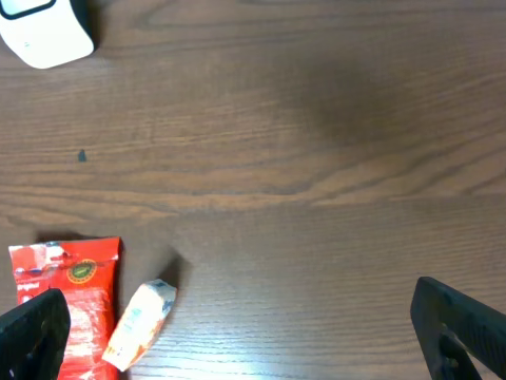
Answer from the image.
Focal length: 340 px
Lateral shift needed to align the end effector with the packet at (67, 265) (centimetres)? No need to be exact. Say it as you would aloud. left seventeen centimetres
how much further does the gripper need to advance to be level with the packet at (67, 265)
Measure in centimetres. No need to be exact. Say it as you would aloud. twenty-one centimetres
